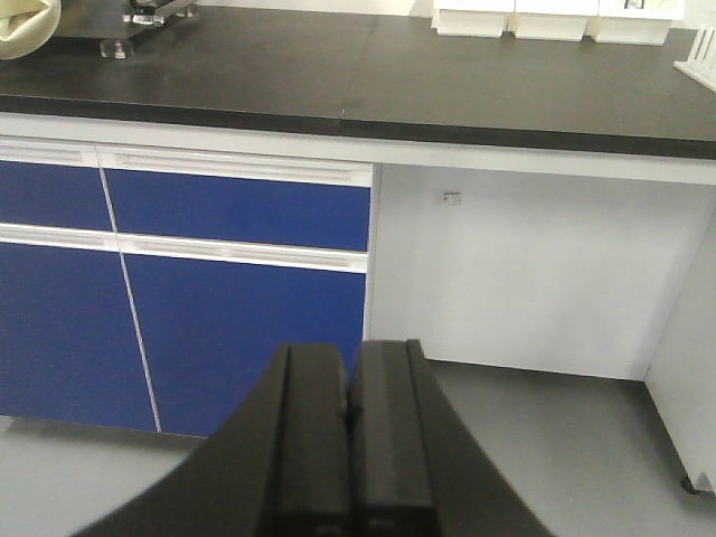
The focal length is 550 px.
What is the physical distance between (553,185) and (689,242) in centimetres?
30.1

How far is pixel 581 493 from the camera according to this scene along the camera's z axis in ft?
3.445

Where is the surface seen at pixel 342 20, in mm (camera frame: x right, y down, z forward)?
(-7, -491, 1226)

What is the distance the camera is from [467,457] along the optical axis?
7.7 cm

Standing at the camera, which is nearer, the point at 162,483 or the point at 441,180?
the point at 162,483

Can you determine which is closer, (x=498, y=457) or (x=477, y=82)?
(x=477, y=82)

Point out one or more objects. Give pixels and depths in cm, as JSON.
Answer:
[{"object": "blue drawers", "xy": [235, 214], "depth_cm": 81.7}, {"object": "black counter", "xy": [336, 78], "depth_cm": 85.1}]

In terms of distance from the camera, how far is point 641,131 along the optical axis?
0.723 m

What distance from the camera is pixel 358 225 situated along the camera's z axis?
800 mm

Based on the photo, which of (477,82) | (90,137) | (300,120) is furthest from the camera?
(477,82)

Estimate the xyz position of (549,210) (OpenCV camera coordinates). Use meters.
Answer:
(0.406, -0.065, 1.109)

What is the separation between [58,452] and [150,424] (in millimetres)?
210

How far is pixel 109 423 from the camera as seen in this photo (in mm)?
1082

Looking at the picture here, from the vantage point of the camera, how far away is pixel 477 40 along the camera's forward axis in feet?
3.616

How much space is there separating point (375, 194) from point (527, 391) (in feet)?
2.270

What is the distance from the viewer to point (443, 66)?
0.929 m

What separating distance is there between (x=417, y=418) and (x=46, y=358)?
3.567 feet

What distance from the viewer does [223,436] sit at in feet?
0.261
